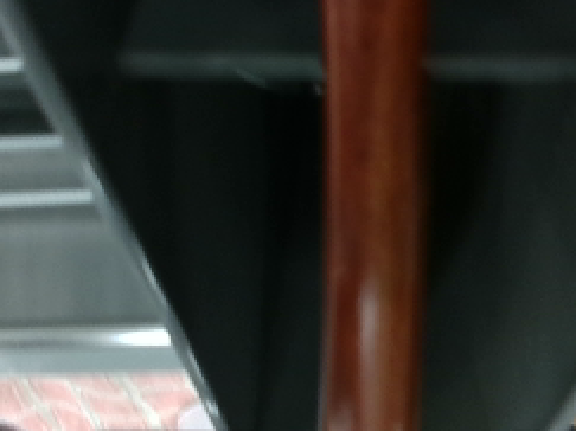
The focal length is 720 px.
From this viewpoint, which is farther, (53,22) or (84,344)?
(84,344)

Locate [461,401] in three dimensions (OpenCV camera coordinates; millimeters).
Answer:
(33, 35, 137)

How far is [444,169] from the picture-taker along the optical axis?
0.508ft

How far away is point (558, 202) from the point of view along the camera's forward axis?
97 mm

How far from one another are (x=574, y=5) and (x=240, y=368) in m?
0.09

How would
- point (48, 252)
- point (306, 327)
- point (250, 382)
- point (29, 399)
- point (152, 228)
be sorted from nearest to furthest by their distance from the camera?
point (152, 228) → point (250, 382) → point (306, 327) → point (48, 252) → point (29, 399)

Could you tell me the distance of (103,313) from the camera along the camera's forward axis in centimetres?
17.4

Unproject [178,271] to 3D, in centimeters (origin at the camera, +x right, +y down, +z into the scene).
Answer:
(-1.3, 0.7, 9.0)

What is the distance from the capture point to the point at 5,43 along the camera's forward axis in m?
0.21

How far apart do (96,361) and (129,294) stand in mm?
22

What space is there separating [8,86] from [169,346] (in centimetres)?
9.8

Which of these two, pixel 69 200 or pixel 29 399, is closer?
pixel 69 200

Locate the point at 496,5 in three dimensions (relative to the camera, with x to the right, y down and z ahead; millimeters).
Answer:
(19, -20, 66)

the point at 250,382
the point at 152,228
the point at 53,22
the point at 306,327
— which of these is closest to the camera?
the point at 53,22

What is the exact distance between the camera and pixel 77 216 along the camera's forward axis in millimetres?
193

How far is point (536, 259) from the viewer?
11.0 centimetres

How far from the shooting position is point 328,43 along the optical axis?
70mm

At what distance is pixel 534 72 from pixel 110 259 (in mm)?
139

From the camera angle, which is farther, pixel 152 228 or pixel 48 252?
pixel 48 252

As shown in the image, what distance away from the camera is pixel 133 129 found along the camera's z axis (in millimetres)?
73

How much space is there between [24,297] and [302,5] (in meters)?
0.13

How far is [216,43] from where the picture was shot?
0.07m

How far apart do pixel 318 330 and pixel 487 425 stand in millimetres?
44
